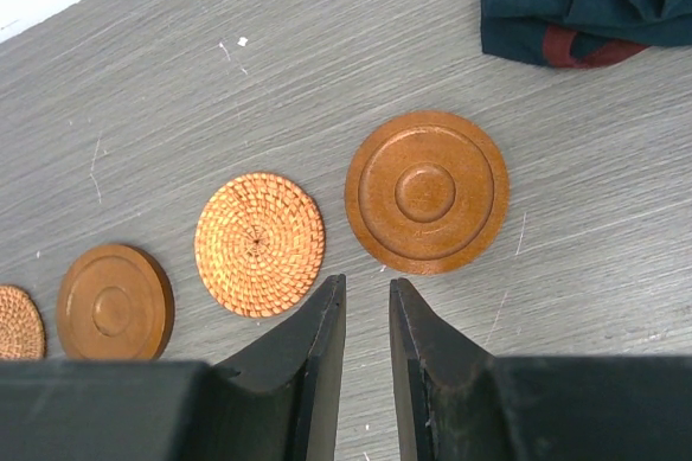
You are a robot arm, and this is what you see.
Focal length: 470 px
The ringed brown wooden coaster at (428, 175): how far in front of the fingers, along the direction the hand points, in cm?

The ringed brown wooden coaster at (428, 175) is 14.5 centimeters ahead.

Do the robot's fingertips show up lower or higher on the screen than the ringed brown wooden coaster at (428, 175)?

In the picture, the robot's fingertips appear lower than the ringed brown wooden coaster at (428, 175).

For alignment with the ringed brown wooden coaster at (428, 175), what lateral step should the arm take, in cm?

About 3.9 centimeters right.

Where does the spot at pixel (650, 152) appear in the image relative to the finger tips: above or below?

The spot at pixel (650, 152) appears above the finger tips in the image.

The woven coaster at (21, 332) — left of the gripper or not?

Yes.

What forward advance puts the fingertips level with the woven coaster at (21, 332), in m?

Still 0.107 meters.

